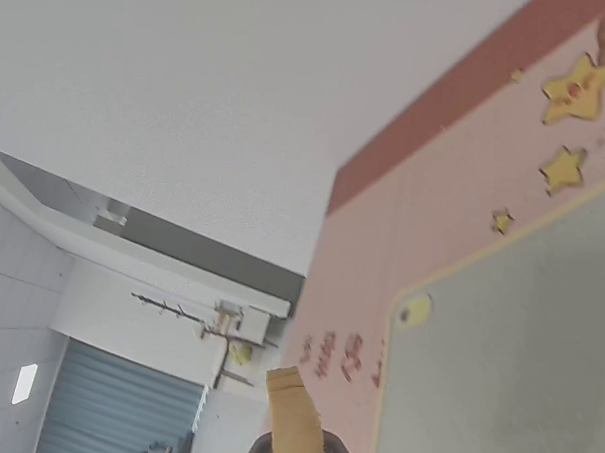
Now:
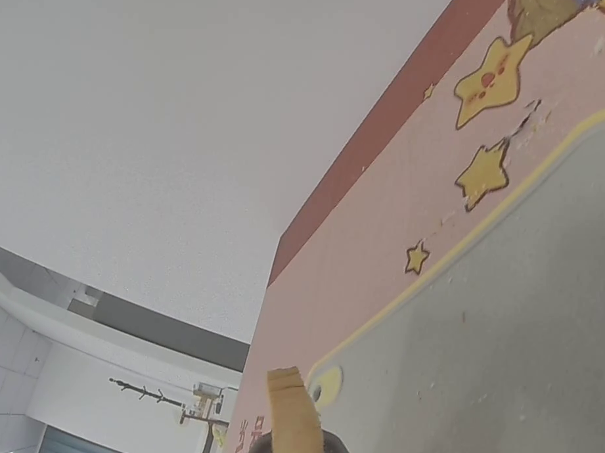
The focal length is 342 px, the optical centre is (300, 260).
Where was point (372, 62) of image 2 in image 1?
[459, 29]
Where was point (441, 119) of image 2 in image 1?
[527, 108]
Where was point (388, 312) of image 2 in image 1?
[475, 258]
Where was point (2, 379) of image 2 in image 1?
[28, 295]
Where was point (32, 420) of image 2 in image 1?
[56, 333]
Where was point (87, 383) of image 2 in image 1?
[109, 298]
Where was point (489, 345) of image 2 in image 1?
[558, 292]
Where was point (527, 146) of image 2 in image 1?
[600, 161]
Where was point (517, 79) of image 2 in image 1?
[598, 101]
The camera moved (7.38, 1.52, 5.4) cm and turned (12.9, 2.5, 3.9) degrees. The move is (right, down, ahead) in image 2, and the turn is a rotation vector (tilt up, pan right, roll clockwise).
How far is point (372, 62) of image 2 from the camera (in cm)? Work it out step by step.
Match in image 1: (459, 29)
Lens distortion: too large to triangulate
Depth ≈ 33.1 cm
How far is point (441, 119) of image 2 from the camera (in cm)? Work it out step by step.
Match in image 1: (527, 108)
Lens distortion: too large to triangulate
Depth ≈ 21.2 cm
